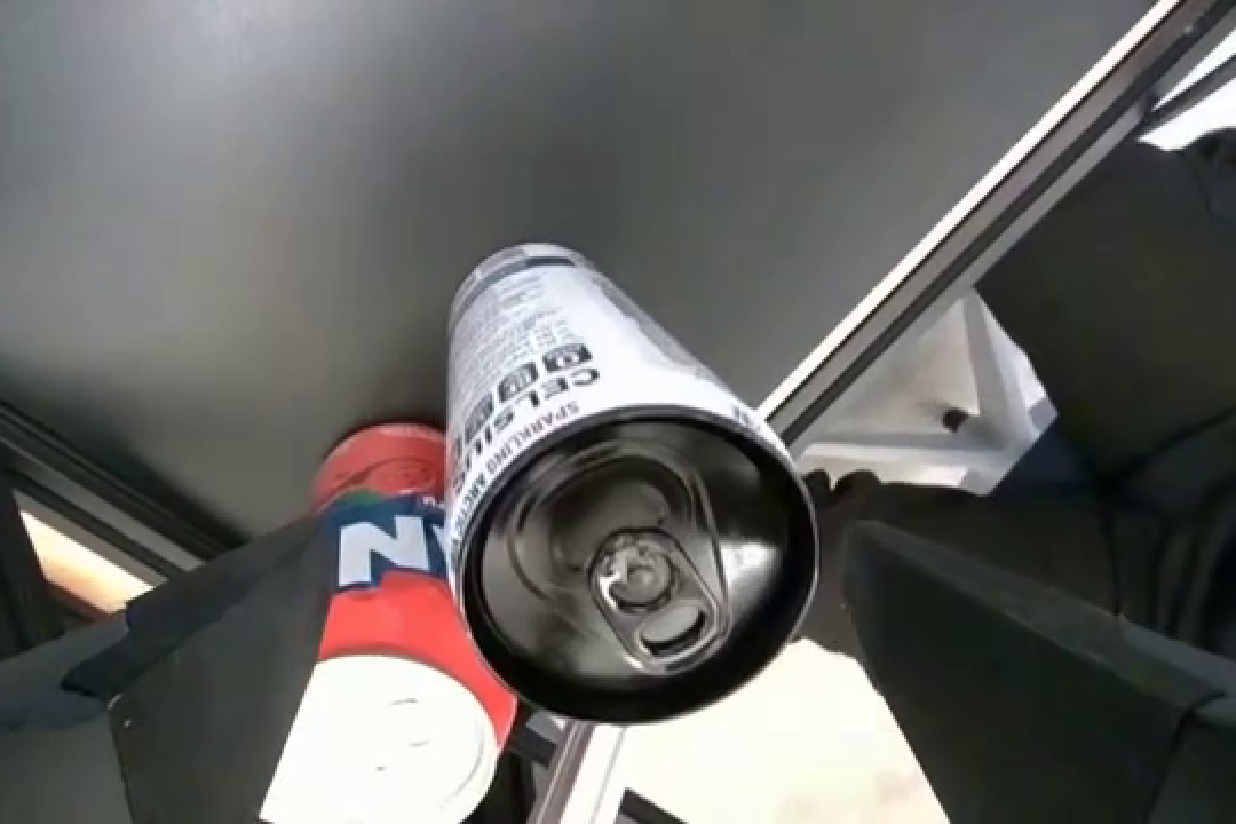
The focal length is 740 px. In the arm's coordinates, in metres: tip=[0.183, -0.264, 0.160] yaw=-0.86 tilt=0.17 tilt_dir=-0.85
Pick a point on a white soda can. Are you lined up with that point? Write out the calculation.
White soda can: pixel (635, 518)
Where the gripper would land: (577, 532)
Error right in the image: about 0.010 m
Error up in the image: about 0.001 m
Image right, in the arm's axes = (cos(yaw), sin(yaw)) = (cos(-0.86), sin(-0.86)) = (0.652, -0.758)
Image up, in the arm's axes = (-sin(yaw), cos(yaw)) = (0.758, 0.652)
Move = error right * image right + error up * image up = 0.010 * (0.652, -0.758) + 0.001 * (0.758, 0.652) = (0.007, -0.007) m
Goal = tip + move = (0.183, -0.264) + (0.007, -0.007) = (0.190, -0.271) m
Distance to move = sqrt(0.007^2 + (-0.007)^2) = 0.010 m
Lined up (within 0.02 m)? 0.010 < 0.02, so yes
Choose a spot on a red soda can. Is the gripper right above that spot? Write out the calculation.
Red soda can: pixel (406, 717)
Where the gripper would land: (577, 532)
Error right in the image: about -0.028 m
Error up in the image: about -0.060 m
Image right, in the arm's axes = (cos(yaw), sin(yaw)) = (cos(-0.86), sin(-0.86)) = (0.652, -0.758)
Image up, in the arm's axes = (-sin(yaw), cos(yaw)) = (0.758, 0.652)
Move = error right * image right + error up * image up = -0.028 * (0.652, -0.758) + (-0.060) * (0.758, 0.652) = (-0.064, -0.018) m
Goal = tip + move = (0.183, -0.264) + (-0.064, -0.018) = (0.119, -0.282) m
Distance to move = sqrt((-0.064)^2 + (-0.018)^2) = 0.066 m
Lined up (within 0.02 m)? 0.066 >= 0.02, so no
